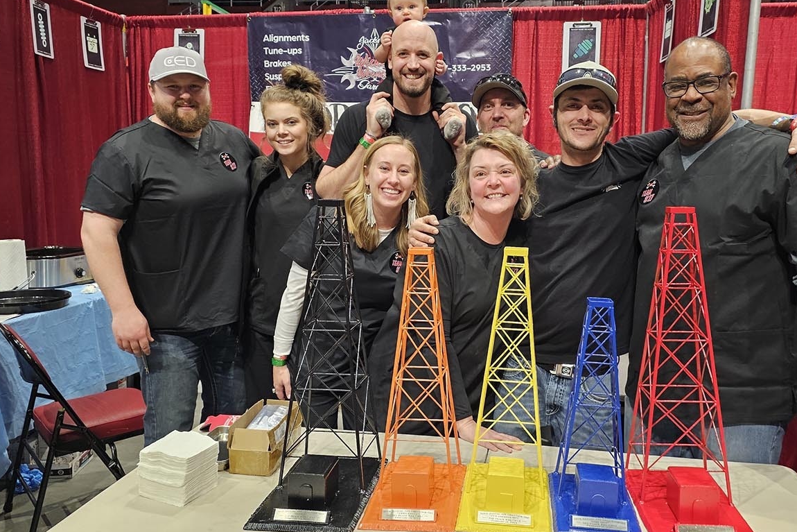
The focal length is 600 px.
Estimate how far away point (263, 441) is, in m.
1.419
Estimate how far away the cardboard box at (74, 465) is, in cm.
302.0
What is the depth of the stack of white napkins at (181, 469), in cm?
129.7
